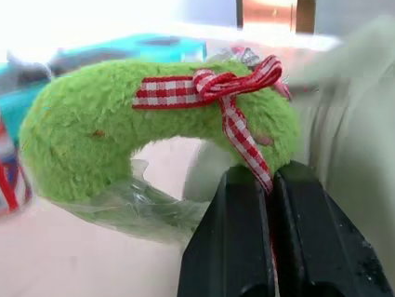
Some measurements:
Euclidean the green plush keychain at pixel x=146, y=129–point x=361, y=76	0.077 m
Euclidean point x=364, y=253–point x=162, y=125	0.051 m
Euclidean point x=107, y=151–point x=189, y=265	0.038 m
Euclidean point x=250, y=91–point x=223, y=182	0.021 m
